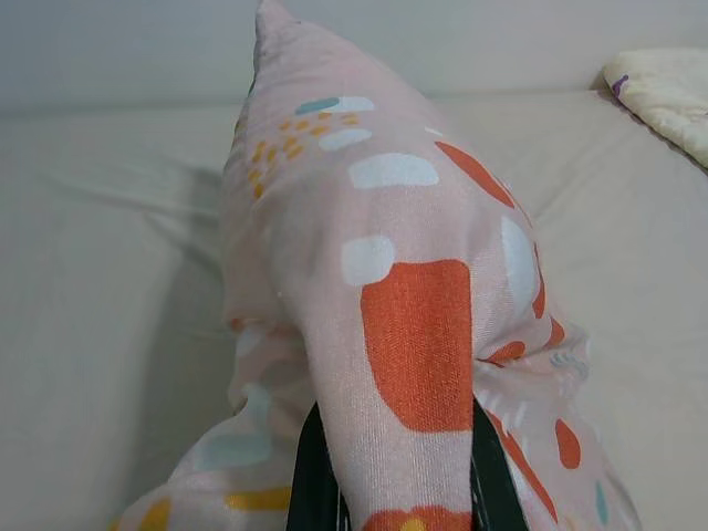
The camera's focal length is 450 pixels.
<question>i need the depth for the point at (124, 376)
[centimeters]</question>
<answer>43 centimeters.</answer>
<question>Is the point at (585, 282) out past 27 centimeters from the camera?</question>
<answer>Yes.</answer>
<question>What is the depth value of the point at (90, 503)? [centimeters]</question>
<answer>36 centimeters.</answer>
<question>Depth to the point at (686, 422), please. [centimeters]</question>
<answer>46 centimeters.</answer>
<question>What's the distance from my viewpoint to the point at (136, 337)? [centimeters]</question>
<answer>46 centimeters.</answer>
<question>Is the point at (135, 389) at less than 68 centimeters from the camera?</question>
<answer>Yes.</answer>
